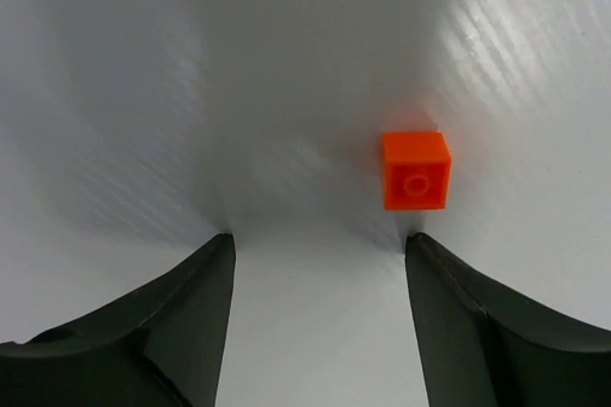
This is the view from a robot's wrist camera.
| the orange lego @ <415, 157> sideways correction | right 24mm |
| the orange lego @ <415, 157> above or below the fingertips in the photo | above |
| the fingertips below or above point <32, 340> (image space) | above |
